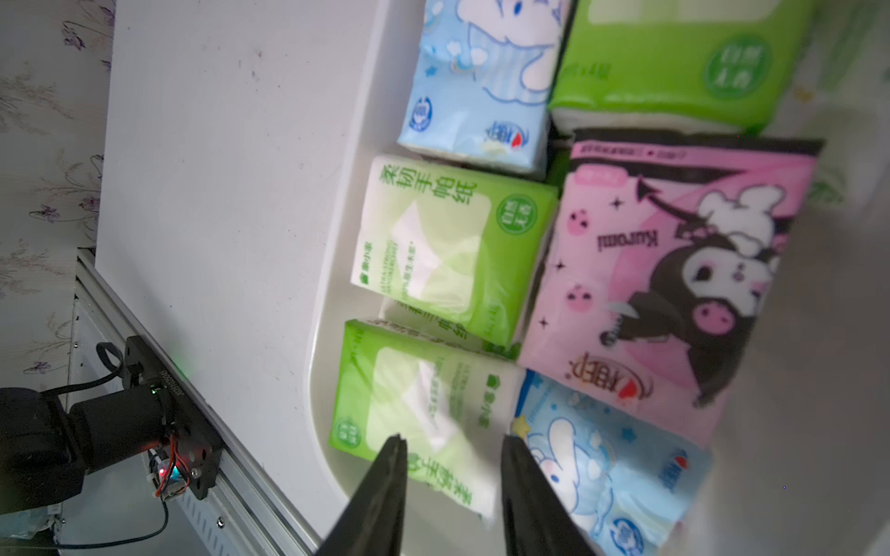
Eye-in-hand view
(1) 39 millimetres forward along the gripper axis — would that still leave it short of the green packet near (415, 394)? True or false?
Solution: false
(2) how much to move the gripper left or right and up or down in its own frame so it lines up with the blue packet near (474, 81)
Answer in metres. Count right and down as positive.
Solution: [+0.008, -0.095]
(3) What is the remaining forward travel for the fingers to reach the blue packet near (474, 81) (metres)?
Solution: 0.052
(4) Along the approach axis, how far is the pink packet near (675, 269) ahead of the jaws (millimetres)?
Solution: 9
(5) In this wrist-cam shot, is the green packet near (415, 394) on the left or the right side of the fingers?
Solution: left
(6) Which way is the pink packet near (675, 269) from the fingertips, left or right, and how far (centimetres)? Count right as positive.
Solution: +5.7
